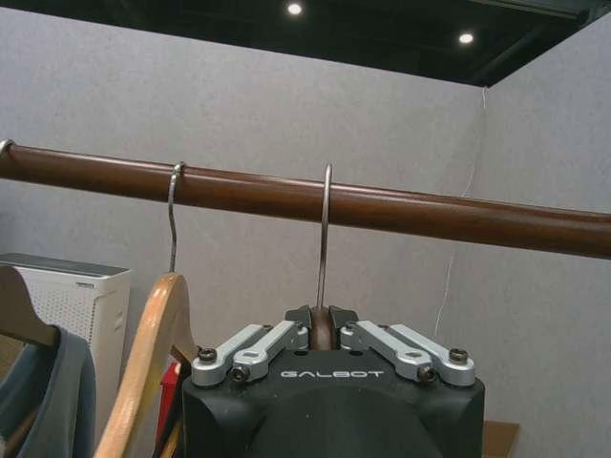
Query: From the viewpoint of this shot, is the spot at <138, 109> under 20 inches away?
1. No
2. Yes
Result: 1
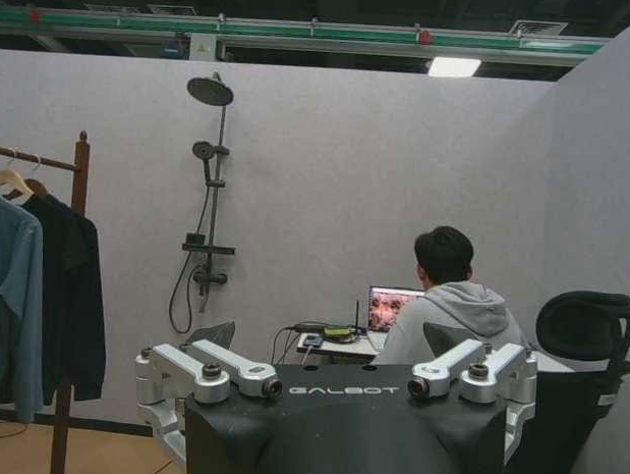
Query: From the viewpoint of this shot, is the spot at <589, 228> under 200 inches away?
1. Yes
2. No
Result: 1
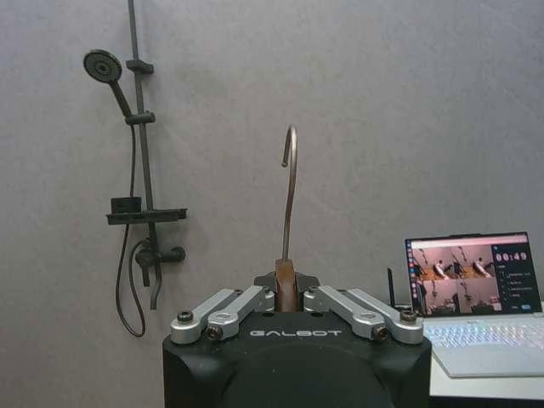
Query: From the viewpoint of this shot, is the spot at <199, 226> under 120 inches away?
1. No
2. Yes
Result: 2
